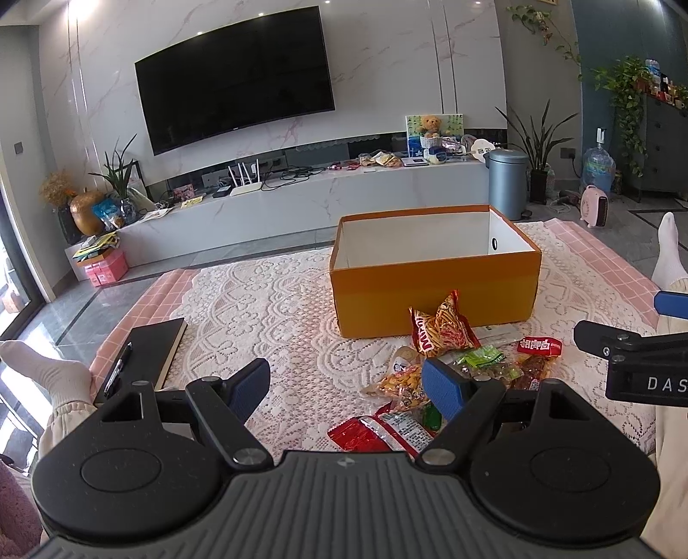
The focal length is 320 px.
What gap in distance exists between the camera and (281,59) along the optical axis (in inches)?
57.14

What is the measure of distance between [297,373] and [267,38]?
6.009ft

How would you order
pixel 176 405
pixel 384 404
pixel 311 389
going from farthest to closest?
pixel 311 389 > pixel 384 404 > pixel 176 405

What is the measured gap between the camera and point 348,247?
60.1 centimetres

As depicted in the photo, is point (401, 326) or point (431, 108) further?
point (431, 108)

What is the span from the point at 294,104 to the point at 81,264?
69.37 inches

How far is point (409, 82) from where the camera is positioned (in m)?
1.651

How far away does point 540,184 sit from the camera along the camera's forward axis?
1798 millimetres

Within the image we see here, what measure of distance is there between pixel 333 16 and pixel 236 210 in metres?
1.332

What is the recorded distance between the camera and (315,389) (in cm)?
39.7

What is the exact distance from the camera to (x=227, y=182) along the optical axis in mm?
1901

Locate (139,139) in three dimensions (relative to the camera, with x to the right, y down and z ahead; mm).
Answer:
(-1384, -988, 1655)

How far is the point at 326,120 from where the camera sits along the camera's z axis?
176.5 cm

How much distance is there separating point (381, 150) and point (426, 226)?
1566 millimetres

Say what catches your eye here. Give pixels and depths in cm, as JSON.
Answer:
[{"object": "pen", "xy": [118, 363], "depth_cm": 43.7}, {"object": "black notebook", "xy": [151, 348], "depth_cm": 48.2}]

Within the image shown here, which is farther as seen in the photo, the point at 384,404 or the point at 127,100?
the point at 127,100

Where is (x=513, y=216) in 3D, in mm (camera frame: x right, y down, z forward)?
(978, -411, 1663)

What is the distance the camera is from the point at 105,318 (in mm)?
1418
